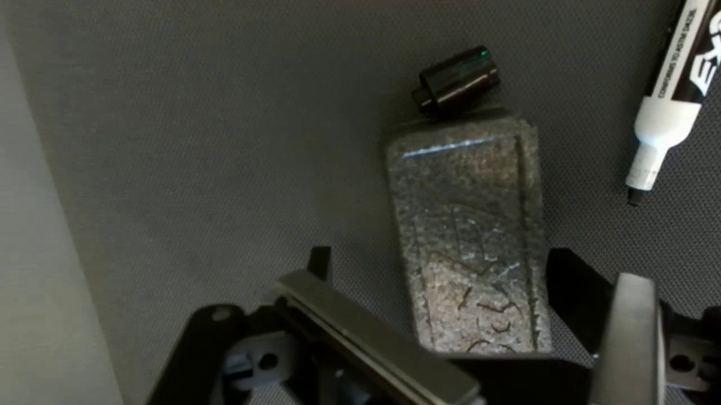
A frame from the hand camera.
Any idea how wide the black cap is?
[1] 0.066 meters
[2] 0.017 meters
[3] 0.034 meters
[2] 0.017 meters
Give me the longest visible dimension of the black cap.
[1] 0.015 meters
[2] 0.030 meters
[2] 0.030 meters
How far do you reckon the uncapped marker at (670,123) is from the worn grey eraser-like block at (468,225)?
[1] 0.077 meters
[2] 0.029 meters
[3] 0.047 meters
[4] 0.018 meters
[1] 0.077 meters
